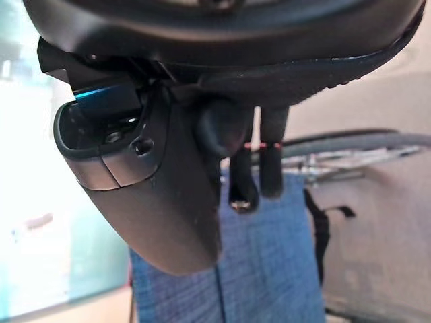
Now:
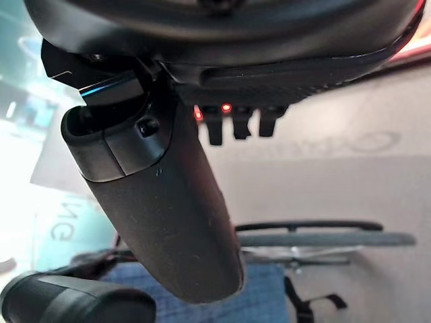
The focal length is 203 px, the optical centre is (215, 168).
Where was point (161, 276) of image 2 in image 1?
on the gripper
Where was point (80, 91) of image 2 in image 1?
on the gripper
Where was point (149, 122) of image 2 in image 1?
on the gripper
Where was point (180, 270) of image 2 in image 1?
moved
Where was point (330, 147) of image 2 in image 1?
hidden
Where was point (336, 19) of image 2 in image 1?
on the gripper
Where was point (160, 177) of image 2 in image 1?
on the gripper
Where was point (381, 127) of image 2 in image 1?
hidden
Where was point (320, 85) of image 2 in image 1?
on the gripper
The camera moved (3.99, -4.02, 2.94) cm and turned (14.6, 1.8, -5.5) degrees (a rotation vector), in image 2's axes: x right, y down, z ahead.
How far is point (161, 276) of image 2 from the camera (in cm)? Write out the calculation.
Same point in image 1: it moves with the camera, so can't triangulate
Depth by eye ≈ 8.9 cm
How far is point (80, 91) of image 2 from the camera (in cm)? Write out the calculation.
Same point in image 1: it moves with the camera, so can't triangulate
Depth by eye ≈ 5.7 cm
